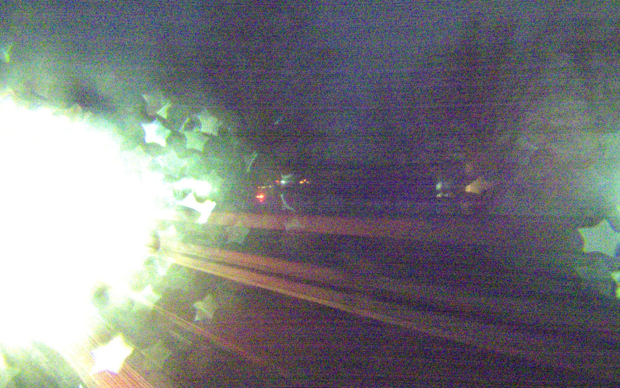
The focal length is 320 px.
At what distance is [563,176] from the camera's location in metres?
16.0

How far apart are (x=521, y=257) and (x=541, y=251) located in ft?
0.39

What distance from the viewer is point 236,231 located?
4218mm

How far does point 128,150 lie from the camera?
121 ft

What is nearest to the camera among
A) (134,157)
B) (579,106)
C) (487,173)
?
(579,106)

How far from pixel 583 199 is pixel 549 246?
20154mm

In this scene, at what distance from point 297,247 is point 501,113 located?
13.8m

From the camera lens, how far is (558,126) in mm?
15729

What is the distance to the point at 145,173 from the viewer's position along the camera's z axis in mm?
36993

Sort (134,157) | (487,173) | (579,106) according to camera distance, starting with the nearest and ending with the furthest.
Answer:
(579,106), (487,173), (134,157)

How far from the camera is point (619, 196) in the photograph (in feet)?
56.6

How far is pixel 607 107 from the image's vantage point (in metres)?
14.4

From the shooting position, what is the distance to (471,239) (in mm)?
2286

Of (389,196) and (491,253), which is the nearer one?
(491,253)

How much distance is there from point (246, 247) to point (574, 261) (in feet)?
45.3

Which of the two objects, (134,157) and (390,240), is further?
(134,157)

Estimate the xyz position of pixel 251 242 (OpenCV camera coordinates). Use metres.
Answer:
(-2.61, 2.34, 15.70)

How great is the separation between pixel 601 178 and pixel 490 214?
623 cm

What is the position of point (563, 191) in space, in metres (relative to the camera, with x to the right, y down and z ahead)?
(14.47, -0.05, 18.01)

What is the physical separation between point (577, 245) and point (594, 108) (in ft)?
67.1

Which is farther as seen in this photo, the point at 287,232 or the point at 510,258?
the point at 287,232

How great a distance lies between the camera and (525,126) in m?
20.0

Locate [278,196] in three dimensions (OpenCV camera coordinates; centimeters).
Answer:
(-230, 32, 2817)
